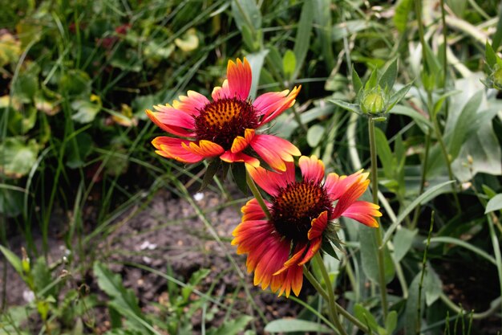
(1) From the camera, how far is the narrow leaf at <411, 206>? (in cm) Leave out the unit.
Solution: 45.3
(2) How far from the surface at <297, 243> is the narrow leaf at <411, 206>? (in cm) Leave out the unit.
Solution: 6.4
(3) What is the depth value of the surface at <297, 243>? (in cm) Leave out the unit.
Solution: 42.9
(4) distance camera the surface at <188, 266>
(in cm) Leave out the unit.
Solution: 67.1
(5) Estimate the camera's range to the surface at <413, 177>. (in cm) Leave out the unit.
Solution: 63.5
